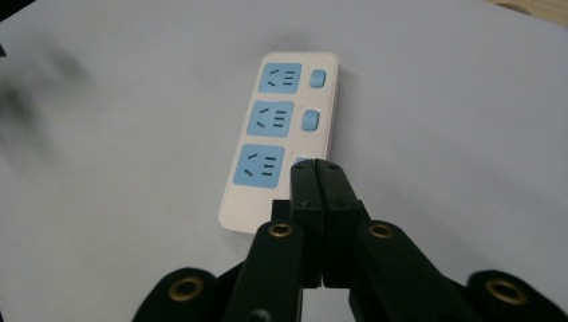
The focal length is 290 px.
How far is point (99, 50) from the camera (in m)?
0.369
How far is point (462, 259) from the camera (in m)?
0.188
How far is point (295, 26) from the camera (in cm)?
31.8
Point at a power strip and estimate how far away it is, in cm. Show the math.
Pixel: (281, 142)
Edge pixels: (241, 130), (328, 154)
Size in the image = √((328 - 241)² + (154 - 130)²) = 90 px
Actual size ≈ 7.3 cm
Distance = focal length × actual size / size in the image = 290 × 7.3 / 90 = 23.5 cm
